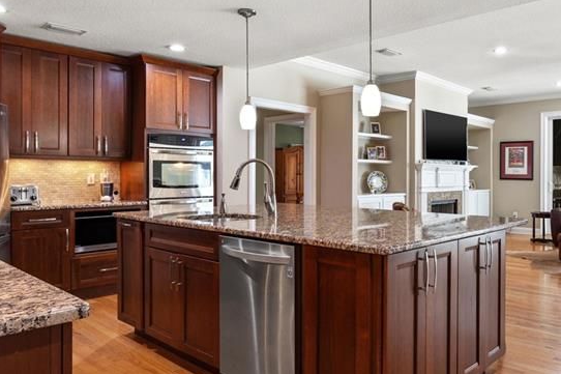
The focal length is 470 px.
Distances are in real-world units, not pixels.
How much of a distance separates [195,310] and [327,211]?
1.12 metres

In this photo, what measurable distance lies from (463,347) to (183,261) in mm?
1652

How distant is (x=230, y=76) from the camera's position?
5.55m

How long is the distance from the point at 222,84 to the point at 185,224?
304 centimetres

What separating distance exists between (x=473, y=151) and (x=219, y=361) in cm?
769

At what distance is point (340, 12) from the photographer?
3.51 meters

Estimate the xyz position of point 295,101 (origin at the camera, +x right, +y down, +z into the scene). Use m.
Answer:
(0.23, -1.09, 5.97)

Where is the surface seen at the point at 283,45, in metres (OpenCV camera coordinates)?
(0.06, -1.34, 4.47)

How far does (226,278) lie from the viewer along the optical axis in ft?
8.36

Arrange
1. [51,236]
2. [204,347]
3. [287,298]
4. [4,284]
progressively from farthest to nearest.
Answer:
[51,236] → [204,347] → [287,298] → [4,284]

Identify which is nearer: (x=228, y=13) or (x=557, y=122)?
(x=228, y=13)

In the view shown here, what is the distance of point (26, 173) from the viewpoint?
4.95m

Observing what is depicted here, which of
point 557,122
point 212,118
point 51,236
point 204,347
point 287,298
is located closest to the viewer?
point 287,298

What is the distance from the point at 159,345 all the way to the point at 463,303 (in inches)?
82.1

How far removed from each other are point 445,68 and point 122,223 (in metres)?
4.62

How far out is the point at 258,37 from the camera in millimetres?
4252

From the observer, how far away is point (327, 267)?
6.61ft

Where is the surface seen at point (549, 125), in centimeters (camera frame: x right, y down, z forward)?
(499, -114, 793)

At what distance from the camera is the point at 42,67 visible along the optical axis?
15.6 feet

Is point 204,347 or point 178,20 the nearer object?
point 204,347

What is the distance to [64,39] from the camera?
4.68 m

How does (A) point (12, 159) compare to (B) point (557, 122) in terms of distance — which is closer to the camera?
(A) point (12, 159)

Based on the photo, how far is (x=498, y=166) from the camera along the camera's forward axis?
8.63 metres
